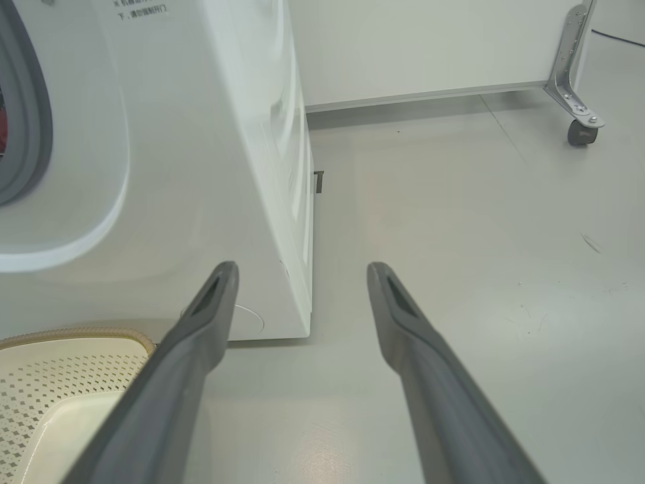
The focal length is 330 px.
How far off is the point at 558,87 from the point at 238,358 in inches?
35.37

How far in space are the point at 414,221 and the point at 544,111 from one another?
50.8 cm

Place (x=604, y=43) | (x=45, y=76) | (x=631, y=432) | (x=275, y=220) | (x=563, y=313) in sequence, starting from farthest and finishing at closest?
(x=604, y=43) → (x=563, y=313) → (x=631, y=432) → (x=275, y=220) → (x=45, y=76)

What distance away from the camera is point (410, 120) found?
0.916m

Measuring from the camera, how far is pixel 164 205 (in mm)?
282

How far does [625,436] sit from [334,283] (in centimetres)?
40.6

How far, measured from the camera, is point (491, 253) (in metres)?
0.582

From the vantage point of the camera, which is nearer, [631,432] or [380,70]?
[631,432]

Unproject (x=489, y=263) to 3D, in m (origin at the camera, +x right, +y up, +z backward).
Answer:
(0.271, -0.035, -0.568)

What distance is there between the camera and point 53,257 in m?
0.329

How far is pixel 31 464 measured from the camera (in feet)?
1.241

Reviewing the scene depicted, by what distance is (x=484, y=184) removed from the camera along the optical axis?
70.6 centimetres

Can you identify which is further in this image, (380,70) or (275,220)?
(380,70)

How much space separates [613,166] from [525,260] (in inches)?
13.11

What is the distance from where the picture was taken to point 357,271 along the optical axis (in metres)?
0.581

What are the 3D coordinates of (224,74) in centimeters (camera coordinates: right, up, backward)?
(-6.3, 10.7, -21.3)

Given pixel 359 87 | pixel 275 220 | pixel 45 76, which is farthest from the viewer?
pixel 359 87

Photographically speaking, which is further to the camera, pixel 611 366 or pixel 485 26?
pixel 485 26

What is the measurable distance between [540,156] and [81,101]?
82.2 cm

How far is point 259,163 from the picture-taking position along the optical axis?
272 millimetres

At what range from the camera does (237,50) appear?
0.227m

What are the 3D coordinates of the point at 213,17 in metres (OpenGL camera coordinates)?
(-0.063, 0.130, -0.195)

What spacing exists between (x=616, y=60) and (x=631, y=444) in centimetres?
111.1
